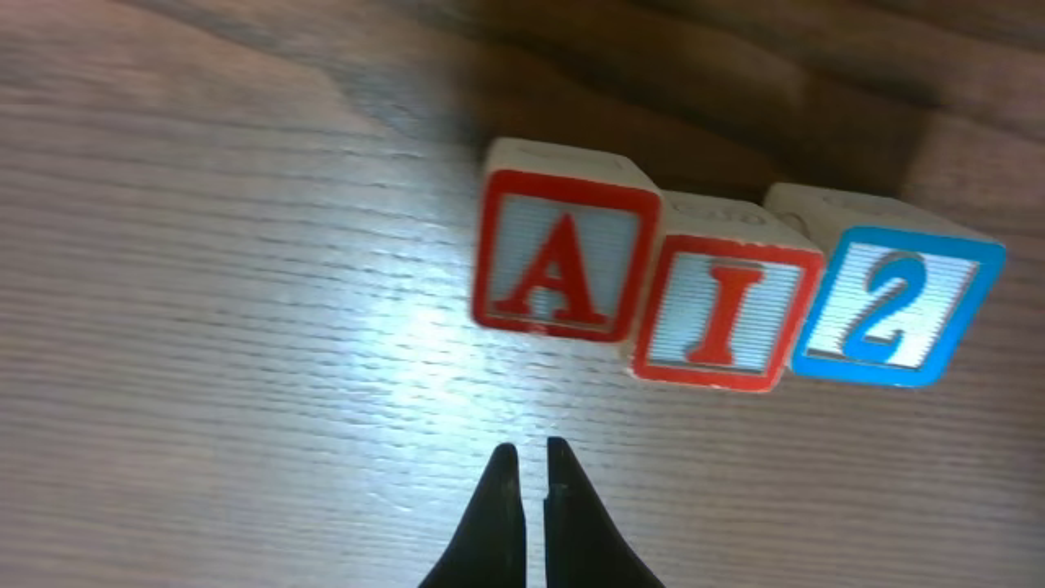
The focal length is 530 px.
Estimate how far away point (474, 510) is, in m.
0.069
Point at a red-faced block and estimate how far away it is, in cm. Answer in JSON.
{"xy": [738, 270], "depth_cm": 9.0}
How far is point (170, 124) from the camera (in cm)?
11.0
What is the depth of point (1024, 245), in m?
0.121
